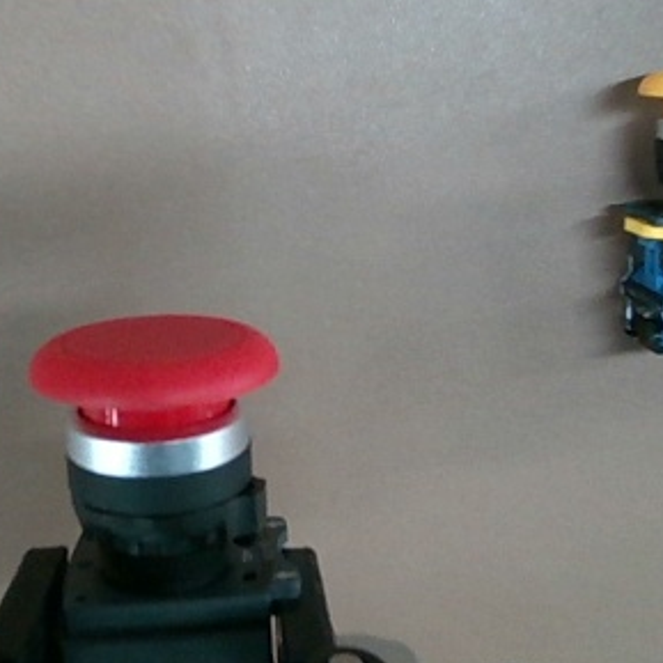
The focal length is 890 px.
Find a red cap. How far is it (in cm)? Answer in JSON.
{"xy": [154, 377], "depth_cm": 12.7}
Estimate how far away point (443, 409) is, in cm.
26.4
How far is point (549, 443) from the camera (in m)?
0.27
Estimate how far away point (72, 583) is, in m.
0.14
